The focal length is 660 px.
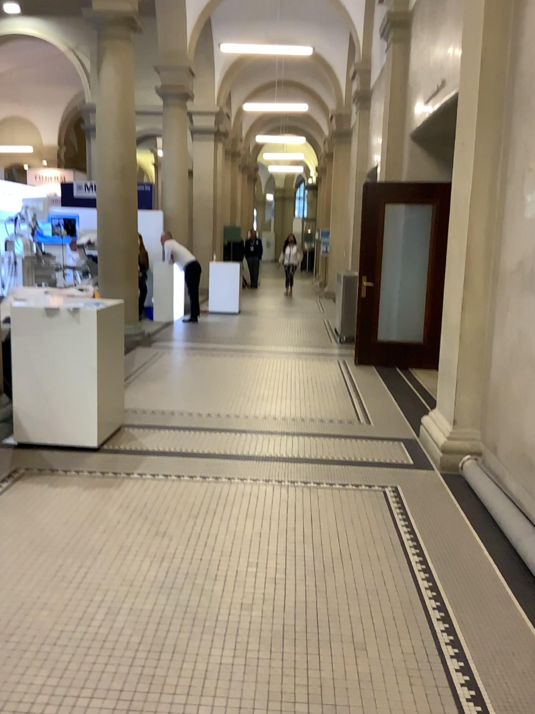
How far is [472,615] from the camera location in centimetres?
265

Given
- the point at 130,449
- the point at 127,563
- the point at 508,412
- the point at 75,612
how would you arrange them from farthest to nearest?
the point at 130,449, the point at 508,412, the point at 127,563, the point at 75,612

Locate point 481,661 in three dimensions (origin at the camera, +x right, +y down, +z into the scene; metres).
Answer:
(0.76, 1.08, 2.38)

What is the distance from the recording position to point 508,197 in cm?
390

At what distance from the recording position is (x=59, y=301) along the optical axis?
451 centimetres

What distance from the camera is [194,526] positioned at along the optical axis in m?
3.34

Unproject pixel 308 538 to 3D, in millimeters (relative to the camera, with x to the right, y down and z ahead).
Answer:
(203, 891, 3250)

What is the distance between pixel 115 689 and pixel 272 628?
63 cm

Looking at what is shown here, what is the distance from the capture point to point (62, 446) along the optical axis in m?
4.49

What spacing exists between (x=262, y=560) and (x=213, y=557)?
8.9 inches

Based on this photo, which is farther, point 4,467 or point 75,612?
point 4,467

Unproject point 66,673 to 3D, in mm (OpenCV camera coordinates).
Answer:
(-677, 1064, 2227)

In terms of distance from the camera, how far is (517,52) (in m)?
3.72

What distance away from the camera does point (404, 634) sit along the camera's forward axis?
2521 millimetres

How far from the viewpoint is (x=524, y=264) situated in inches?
145

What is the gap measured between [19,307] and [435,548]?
308cm

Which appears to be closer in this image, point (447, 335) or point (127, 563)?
point (127, 563)

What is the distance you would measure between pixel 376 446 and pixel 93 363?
204 centimetres

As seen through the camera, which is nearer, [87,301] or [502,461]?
[502,461]

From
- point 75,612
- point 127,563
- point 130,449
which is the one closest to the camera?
point 75,612

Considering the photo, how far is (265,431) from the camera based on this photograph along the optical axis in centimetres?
483

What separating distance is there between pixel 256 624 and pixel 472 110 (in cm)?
335

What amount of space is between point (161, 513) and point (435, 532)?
1414mm
